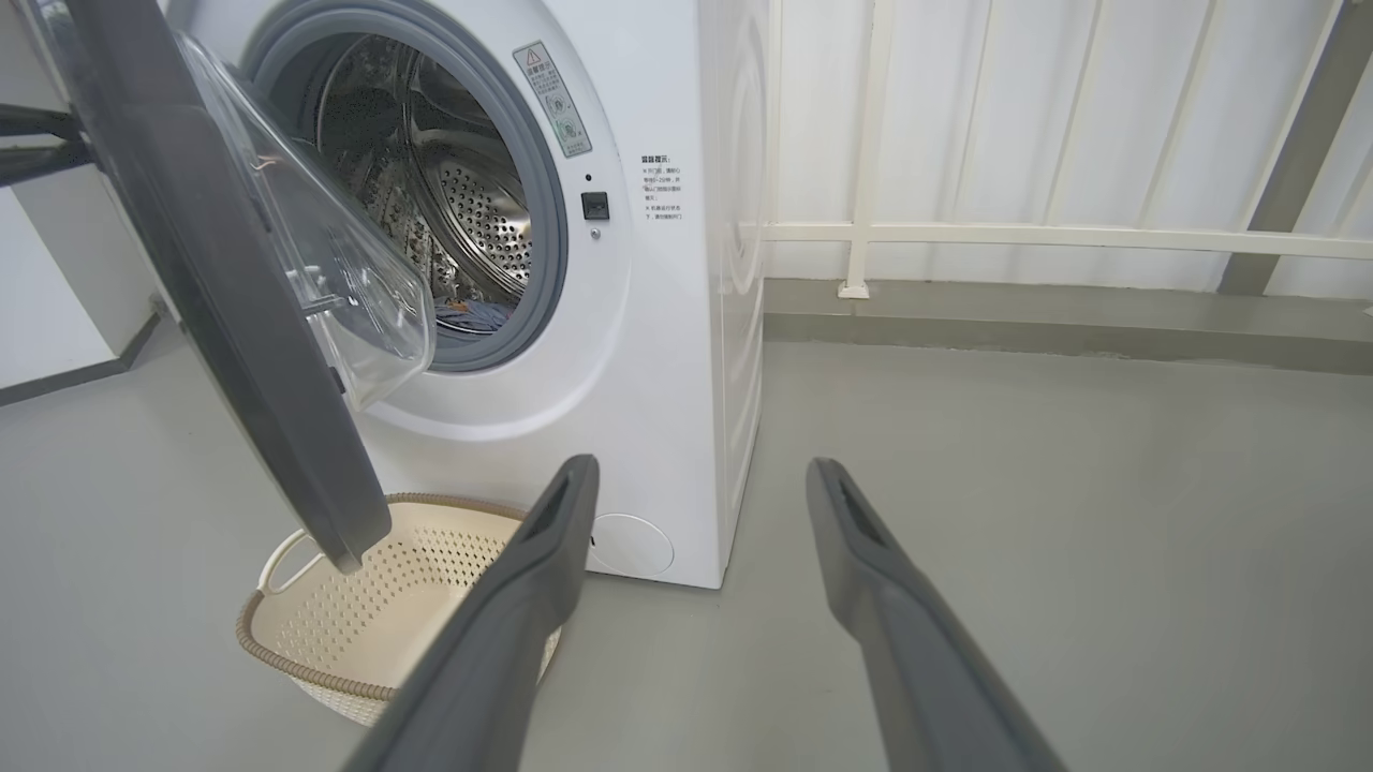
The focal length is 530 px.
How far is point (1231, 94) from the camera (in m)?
0.868
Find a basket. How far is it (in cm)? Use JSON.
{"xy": [366, 611], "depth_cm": 58.6}
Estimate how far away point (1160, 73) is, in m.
0.881
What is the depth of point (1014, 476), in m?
0.746
